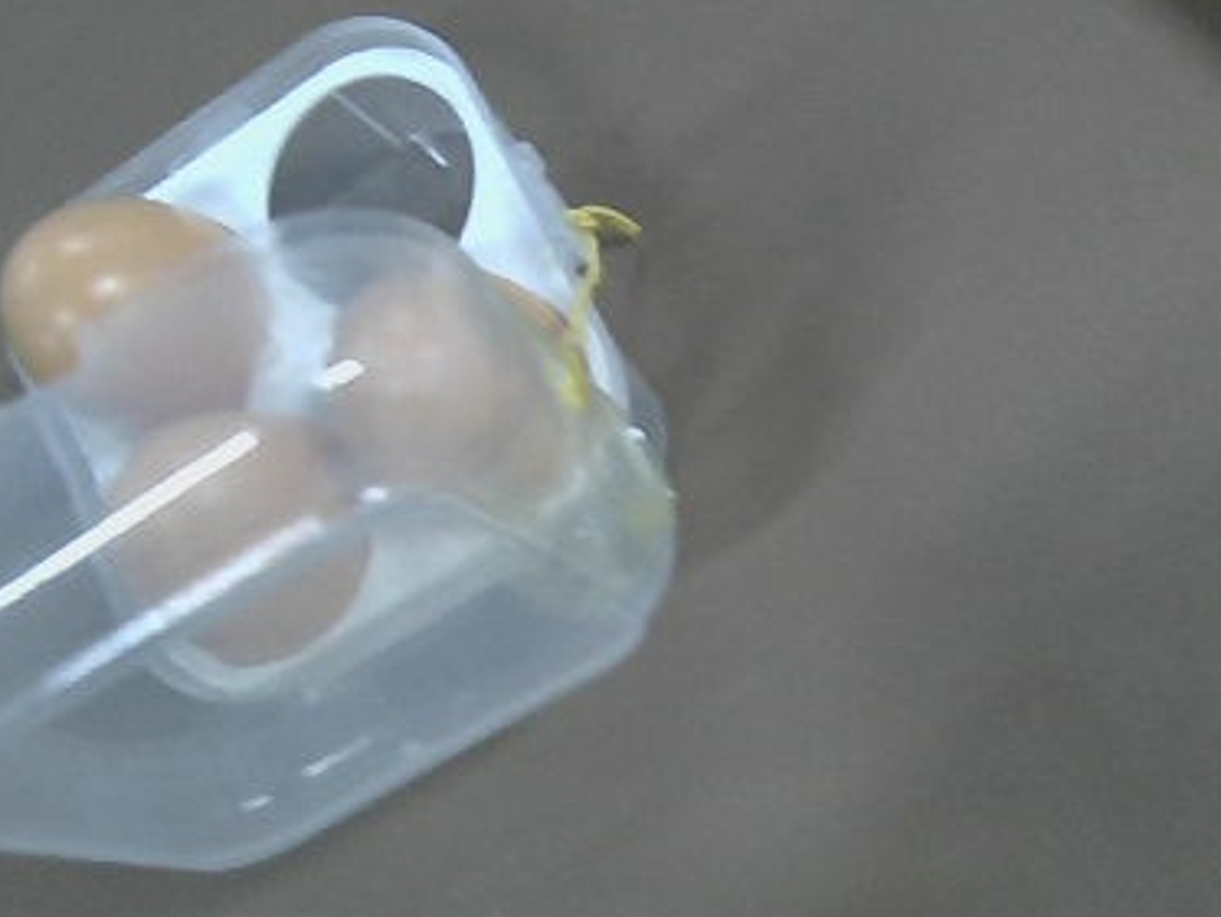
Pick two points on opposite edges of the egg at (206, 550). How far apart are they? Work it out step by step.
Physical size ≈ 3.3 cm
Endpoints: (129, 588), (335, 488)
Size in the image = √((335 − 129)² + (588 − 488)²) = 229 px
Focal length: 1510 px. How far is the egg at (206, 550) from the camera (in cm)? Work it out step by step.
Depth = focal length × physical size / size in the image = 1510 × 3.3 / 229 = 21.8 cm
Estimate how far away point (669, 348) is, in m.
0.29
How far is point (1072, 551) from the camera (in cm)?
26.1
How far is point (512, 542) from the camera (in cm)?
25.4
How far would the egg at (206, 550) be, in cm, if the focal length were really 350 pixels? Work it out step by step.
Depth = focal length × physical size / size in the image = 350 × 3.3 / 229 = 5.0 cm
